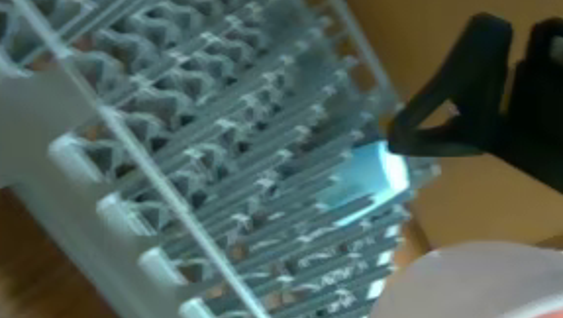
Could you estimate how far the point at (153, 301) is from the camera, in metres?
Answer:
I'd estimate 0.39 m.
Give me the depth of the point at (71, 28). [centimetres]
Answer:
That's 51 cm.
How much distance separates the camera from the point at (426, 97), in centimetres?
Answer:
27 cm from the camera.
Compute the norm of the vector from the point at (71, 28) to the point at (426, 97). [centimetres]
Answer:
Around 32 cm.
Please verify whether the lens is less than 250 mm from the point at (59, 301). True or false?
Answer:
false
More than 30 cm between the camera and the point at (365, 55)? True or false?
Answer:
true
